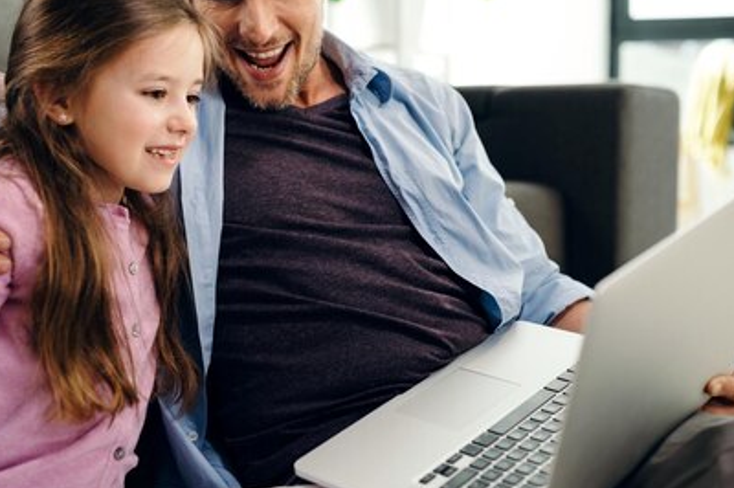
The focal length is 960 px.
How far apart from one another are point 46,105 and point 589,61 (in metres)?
4.42

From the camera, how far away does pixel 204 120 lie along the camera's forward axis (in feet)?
3.49

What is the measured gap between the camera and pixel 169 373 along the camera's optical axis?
915 millimetres

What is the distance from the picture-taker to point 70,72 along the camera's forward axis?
2.69 feet

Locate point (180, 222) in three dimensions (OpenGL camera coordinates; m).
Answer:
(-0.19, 0.02, -0.98)

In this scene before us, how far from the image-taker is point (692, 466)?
797mm

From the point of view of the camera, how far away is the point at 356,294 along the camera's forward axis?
992 mm

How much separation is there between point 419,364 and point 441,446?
0.19 meters

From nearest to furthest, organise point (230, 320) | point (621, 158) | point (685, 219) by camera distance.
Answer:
point (230, 320) → point (621, 158) → point (685, 219)

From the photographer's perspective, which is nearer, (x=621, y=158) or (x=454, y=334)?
(x=454, y=334)

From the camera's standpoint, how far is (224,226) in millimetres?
1016

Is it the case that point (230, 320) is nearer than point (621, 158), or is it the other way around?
point (230, 320)

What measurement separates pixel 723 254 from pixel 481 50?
3690 mm

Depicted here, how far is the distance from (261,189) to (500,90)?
0.90 meters

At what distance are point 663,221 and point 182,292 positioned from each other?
1.19 m

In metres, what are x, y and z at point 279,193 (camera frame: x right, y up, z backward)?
(-0.09, 0.05, -1.03)

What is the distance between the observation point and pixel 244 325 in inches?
38.6

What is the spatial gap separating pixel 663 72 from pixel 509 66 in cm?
95

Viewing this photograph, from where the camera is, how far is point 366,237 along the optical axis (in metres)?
1.05

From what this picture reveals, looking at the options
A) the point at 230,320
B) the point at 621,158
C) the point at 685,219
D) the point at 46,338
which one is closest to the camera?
the point at 46,338

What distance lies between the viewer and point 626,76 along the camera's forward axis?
4.98 meters

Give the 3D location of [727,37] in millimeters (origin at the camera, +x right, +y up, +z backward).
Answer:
(1755, 1006, -4658)
